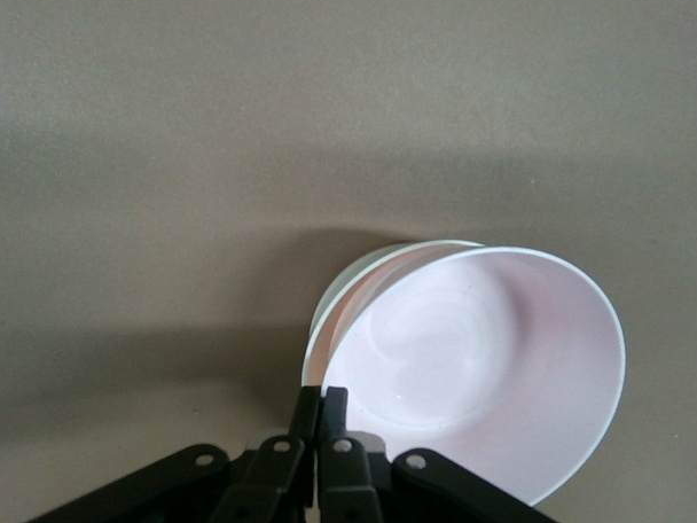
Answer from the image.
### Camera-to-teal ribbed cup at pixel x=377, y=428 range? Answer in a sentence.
The camera can't see the teal ribbed cup from here.

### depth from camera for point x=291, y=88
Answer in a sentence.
It's about 0.184 meters away.

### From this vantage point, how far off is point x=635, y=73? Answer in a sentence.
Its depth is about 0.217 meters.

